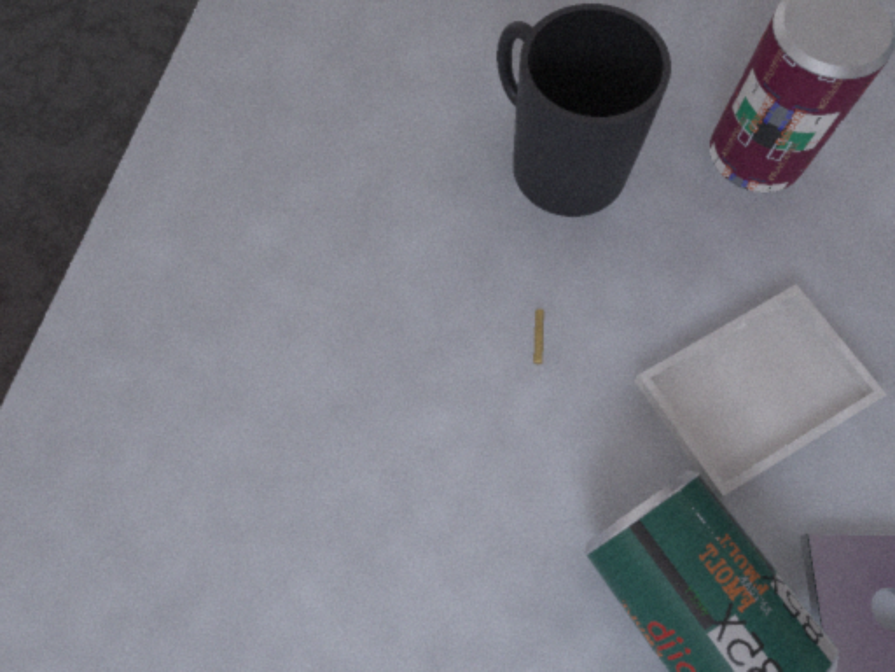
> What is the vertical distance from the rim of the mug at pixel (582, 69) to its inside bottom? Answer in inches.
3.9 inches
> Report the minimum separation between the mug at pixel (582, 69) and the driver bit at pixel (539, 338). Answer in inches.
2.8 inches
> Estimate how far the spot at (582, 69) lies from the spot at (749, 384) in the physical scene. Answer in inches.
8.9 inches
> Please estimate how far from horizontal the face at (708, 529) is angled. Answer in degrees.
21 deg
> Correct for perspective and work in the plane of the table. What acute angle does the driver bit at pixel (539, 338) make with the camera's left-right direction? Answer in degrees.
86 deg
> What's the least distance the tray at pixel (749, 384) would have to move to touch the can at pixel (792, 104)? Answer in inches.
2.8 inches
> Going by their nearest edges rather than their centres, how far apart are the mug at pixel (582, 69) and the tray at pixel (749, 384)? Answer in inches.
4.3 inches
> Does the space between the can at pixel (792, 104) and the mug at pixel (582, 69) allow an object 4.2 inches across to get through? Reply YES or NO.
NO
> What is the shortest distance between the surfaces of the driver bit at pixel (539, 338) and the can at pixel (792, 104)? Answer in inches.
6.3 inches
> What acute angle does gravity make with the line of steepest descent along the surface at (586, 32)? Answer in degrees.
1 deg
